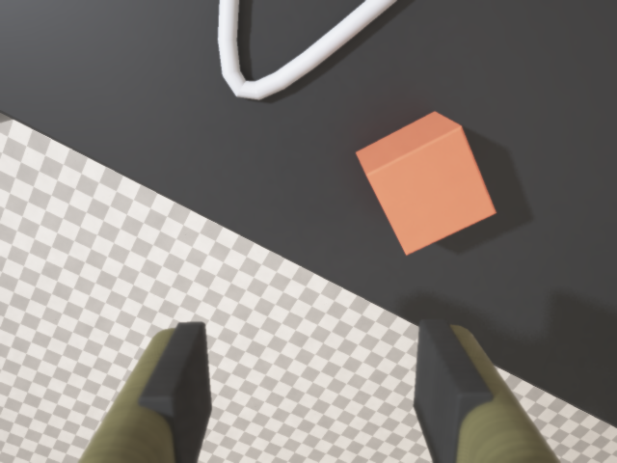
* **the block at [426, 180] distance to camera:** 156 millimetres.
* **the spot at pixel [255, 176] / the block at [426, 180] distance:** 70 millimetres.
* **lens-to-spot at pixel [263, 315] distance:** 1294 millimetres.
